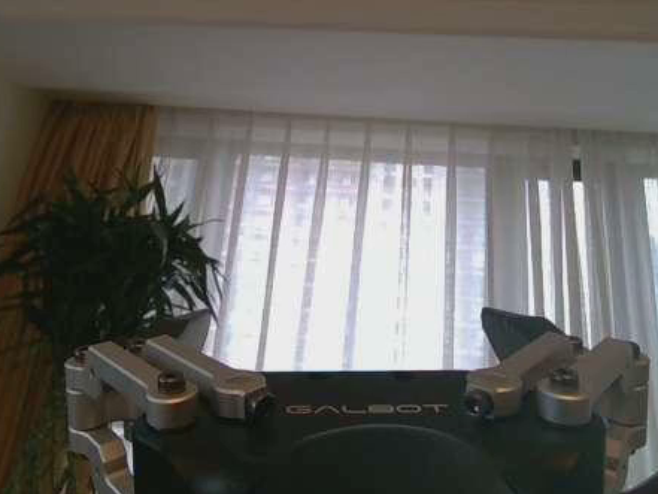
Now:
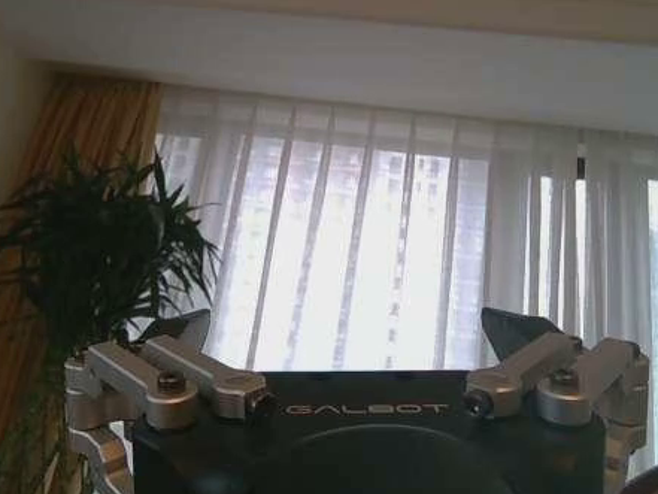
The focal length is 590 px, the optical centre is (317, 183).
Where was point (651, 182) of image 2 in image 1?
[647, 181]
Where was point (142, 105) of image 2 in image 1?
[138, 128]
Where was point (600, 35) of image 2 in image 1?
[589, 34]
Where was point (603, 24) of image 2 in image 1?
[591, 24]
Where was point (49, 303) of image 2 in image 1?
[54, 326]
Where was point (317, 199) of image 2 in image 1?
[316, 213]
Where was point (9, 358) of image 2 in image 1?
[13, 388]
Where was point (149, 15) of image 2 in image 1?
[143, 36]
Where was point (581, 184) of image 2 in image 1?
[578, 185]
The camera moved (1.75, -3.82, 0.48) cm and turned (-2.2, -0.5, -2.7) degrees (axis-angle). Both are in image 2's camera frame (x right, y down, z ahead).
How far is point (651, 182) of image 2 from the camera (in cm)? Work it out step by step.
Same point in image 1: (647, 181)
Lens distortion: small
With the camera's turn undone = (647, 181) rotated by (2.2, 0.5, 2.7) degrees = (654, 174)
Disparity in y = 174 - 182 = -8 px, too small to triangulate
Depth ~ 261.5 cm
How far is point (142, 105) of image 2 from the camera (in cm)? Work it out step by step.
Same point in image 1: (138, 128)
Lens distortion: small
With the camera's turn undone = (138, 128) rotated by (2.2, 0.5, 2.7) degrees = (146, 97)
Disparity in y = 97 - 105 = -8 px, too small to triangulate
Depth ~ 272.8 cm
